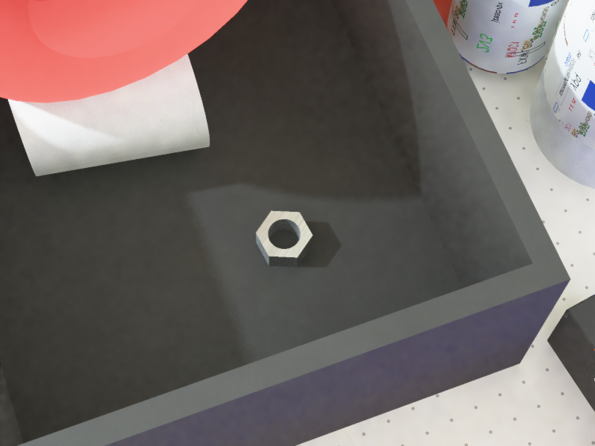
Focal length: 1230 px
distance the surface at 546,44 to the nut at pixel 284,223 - 0.178 meters
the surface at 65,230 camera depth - 0.650 meters
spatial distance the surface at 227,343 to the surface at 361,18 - 0.188 meters
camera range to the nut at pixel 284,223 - 0.644 meters
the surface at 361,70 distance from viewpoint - 0.692 meters
